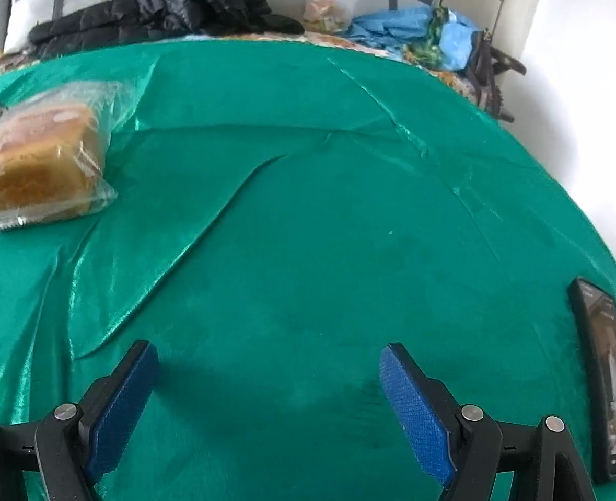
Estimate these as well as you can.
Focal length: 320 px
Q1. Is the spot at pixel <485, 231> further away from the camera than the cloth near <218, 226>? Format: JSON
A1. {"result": true}

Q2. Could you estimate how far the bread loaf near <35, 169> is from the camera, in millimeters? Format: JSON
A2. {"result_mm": 112}

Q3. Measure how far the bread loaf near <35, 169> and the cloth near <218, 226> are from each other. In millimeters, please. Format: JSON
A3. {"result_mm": 101}

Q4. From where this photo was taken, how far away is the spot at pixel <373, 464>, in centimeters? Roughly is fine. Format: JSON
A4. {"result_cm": 10}

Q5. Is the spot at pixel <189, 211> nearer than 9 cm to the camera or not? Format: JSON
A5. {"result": false}

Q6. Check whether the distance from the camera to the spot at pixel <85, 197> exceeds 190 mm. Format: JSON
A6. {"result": false}

